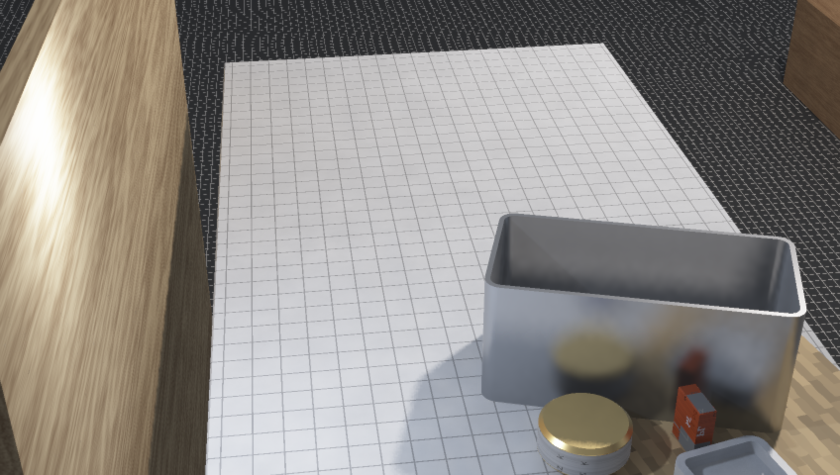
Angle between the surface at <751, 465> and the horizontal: 0 degrees
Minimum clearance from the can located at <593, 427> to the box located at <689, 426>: 1.8 inches
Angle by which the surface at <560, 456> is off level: 90 degrees
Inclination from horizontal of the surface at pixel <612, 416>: 0 degrees
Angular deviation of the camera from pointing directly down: 59 degrees
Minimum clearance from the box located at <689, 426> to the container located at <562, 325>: 0.3 inches
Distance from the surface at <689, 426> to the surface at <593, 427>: 3.5 inches
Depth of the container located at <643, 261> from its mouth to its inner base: 5.0 inches
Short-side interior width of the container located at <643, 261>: 5.0 inches
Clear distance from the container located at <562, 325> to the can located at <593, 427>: 0.4 inches
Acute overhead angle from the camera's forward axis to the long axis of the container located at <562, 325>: 79 degrees
